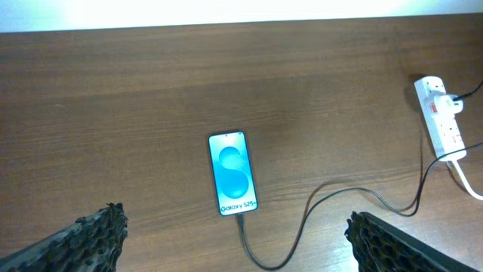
Input: Scanning the image column by column from right to left, which do you reach first, the white adapter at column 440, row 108 or the phone?
Output: The white adapter.
Input: To tow the white adapter toward the nearer side edge of the picture, do you pull it left?
Output: No.
